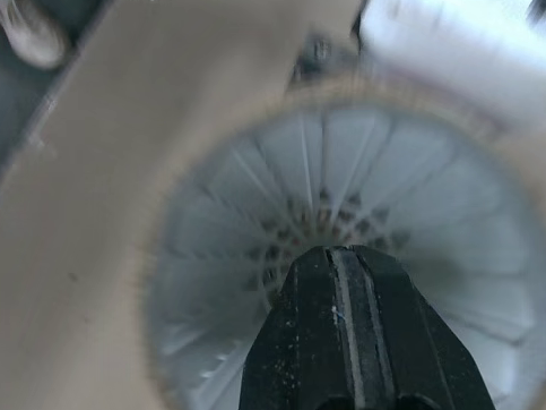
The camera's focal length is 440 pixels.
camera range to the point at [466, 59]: 9.9 cm
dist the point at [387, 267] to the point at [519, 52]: 6.2 cm
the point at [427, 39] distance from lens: 9.8 cm
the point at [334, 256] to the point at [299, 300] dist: 1.5 cm
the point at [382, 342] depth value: 6.1 cm
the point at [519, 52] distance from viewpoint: 9.8 cm
